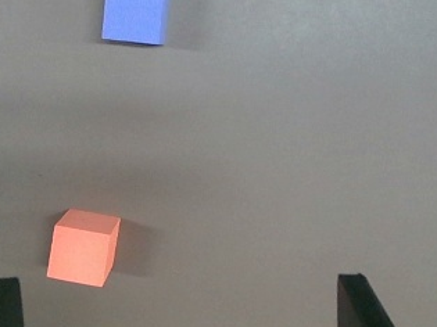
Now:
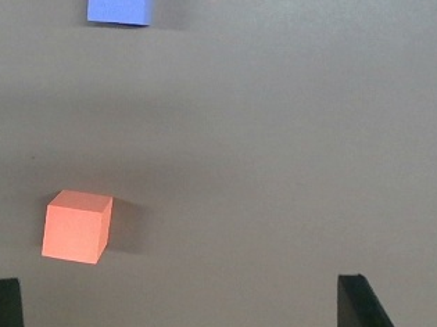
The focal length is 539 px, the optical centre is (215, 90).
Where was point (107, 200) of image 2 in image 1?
[115, 221]
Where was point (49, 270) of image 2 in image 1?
[53, 291]
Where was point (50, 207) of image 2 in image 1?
[57, 227]
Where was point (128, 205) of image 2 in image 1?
[136, 227]
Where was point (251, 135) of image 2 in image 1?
[264, 158]
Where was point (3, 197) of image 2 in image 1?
[8, 214]
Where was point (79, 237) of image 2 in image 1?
[86, 259]
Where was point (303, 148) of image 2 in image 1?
[315, 173]
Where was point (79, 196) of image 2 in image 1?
[87, 215]
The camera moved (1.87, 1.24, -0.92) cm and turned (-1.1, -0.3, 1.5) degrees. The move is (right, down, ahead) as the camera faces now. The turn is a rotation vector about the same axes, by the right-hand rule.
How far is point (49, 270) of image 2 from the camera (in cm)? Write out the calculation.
Same point in image 1: (53, 291)
Lens distortion: small
With the camera's turn undone = (53, 291) rotated by (1.1, 0.3, -1.5) degrees = (62, 283)
Parallax in x = 62 - 49 = 13 px
Pixels from centre = 62 - 215 = -153 px
Depth = (focal length * move right - pixels from centre * move ahead) / parallax = (539 * 1.87 - (-153) * (-0.92)) / 13 = (1007.93 - 140.76) / 13 = 867.17 / 13 = 66.7 cm
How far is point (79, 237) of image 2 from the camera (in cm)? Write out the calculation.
Same point in image 1: (86, 259)
Lens distortion: small
With the camera's turn undone = (86, 259) rotated by (1.1, 0.3, -1.5) degrees = (94, 251)
Parallax in x = 94 - 79 = 15 px
Pixels from centre = 94 - 215 = -121 px
Depth = (focal length * move right - pixels from centre * move ahead) / parallax = (539 * 1.87 - (-121) * (-0.92)) / 15 = (1007.93 - 111.32) / 15 = 896.61 / 15 = 59.8 cm
